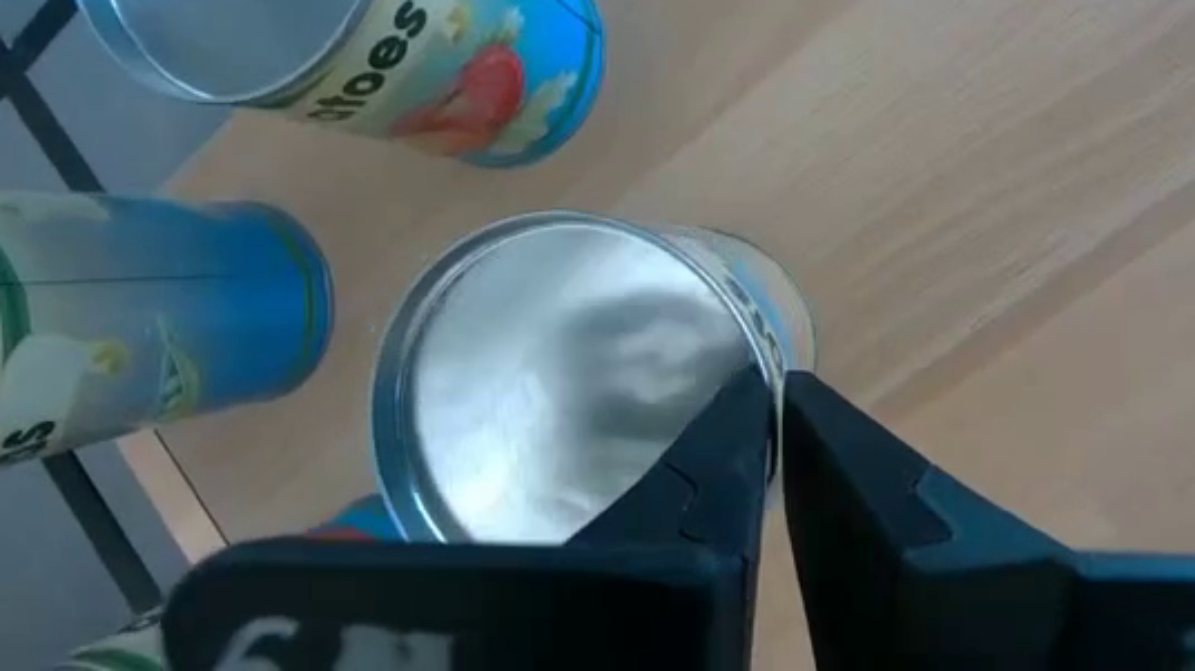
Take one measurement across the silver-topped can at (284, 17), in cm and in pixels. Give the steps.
Physical size ≈ 11.2 cm
Endpoints: (88, 17), (598, 17)
Size in pixels = 598 - 88 = 510 px
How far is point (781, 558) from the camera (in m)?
0.355
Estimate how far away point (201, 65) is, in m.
0.126
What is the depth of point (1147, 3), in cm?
17.8
